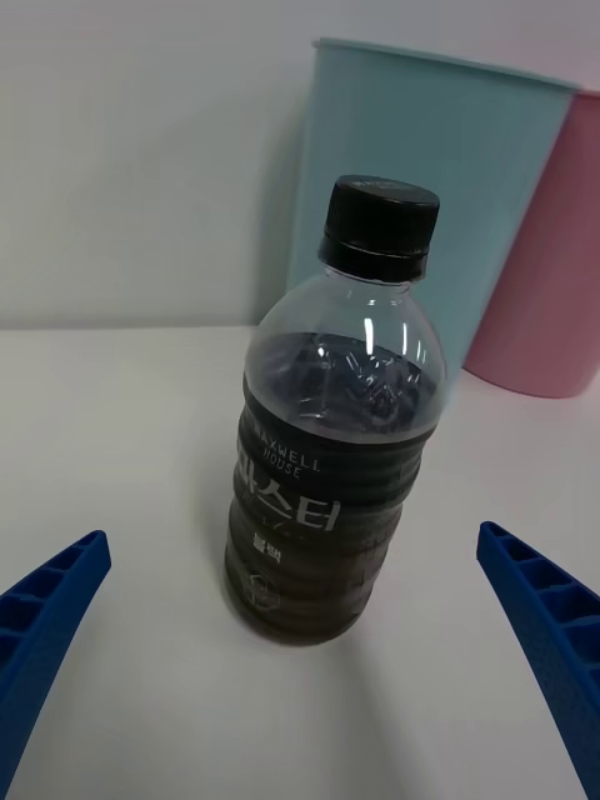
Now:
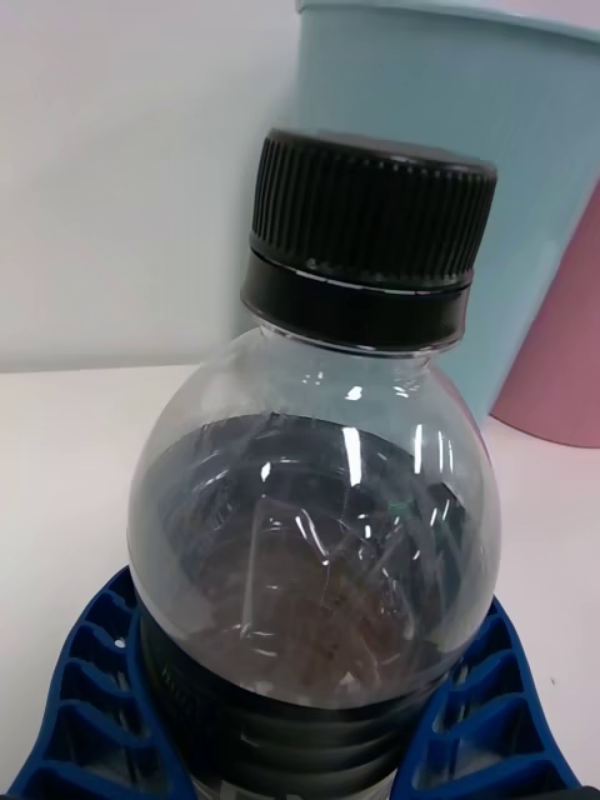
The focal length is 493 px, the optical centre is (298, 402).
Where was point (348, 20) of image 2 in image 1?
[352, 59]
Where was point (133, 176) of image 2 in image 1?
[178, 164]
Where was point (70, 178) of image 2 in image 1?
[129, 164]
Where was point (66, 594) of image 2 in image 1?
[139, 470]
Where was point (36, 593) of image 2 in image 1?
[118, 469]
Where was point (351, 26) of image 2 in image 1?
[355, 63]
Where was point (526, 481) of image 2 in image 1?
[488, 417]
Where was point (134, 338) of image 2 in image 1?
[171, 297]
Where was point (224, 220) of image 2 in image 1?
[248, 201]
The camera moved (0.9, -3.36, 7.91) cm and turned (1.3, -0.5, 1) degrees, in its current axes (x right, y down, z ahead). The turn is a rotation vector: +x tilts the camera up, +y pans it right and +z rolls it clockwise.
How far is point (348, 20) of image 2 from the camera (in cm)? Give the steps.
Same point in image 1: (352, 59)
Lens distortion: small
Without the rotation = (352, 59) rotated by (-1.3, 0.5, -1) degrees = (350, 74)
Disparity in y = 74 − 20 = 54 px
Pixels from centre = 74 − 402 = -328 px
Depth = (focal length × move down − pixels from centre × move ahead) ÷ disparity = (493 × (-3.36) − (-328) × 7.91) ÷ 54 = (-1656.48 − (-2594.48)) ÷ 54 = 938 ÷ 54 = 17.4 cm
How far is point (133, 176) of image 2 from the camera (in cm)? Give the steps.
Same point in image 1: (178, 164)
Lens distortion: small
Without the rotation = (178, 164) rotated by (-1.3, 0.5, -1) degrees = (180, 180)
Disparity in x = 180 − 133 = 47 px
Pixels from centre = 180 − 298 = -118 px
Depth = (focal length × move right − pixels from centre × move ahead) ÷ disparity = (493 × 0.9 − (-118) × 7.91) ÷ 47 = (443.7 − (-933.38)) ÷ 47 = 1377.08 ÷ 47 = 29.3 cm
